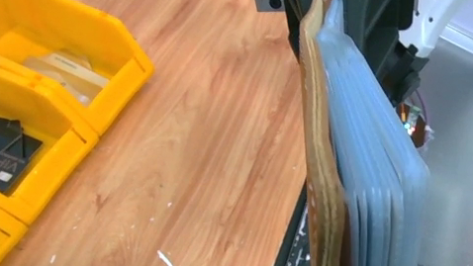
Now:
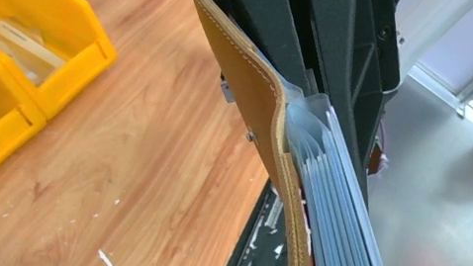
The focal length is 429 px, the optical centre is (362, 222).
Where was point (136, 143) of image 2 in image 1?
[181, 148]
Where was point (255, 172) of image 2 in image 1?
[297, 160]
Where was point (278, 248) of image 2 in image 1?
hidden
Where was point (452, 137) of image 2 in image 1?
out of view
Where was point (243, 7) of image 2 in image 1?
moved
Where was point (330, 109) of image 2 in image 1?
moved
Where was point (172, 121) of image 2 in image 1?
[213, 121]
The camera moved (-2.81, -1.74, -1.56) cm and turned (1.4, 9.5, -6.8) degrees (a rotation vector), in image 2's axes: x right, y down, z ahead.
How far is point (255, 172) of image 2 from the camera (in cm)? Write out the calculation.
Match in image 1: (297, 160)
Lens distortion: small
With the camera's turn undone = (297, 160) rotated by (-1.4, -9.5, 6.8) degrees = (230, 157)
Disparity in x = 230 − 255 = -25 px
Pixels from centre = 230 − 362 = -132 px
Depth = (focal length × move right − pixels from centre × move ahead) / disparity = (429 × (-2.81) − (-132) × (-1.56)) / (-25) = (-1205.49 − 205.92) / (-25) = -1411.41 / (-25) = 56.5 cm
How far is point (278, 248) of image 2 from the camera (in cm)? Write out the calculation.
Match in image 1: hidden, so can't triangulate
Estimated depth ≈ 55.2 cm
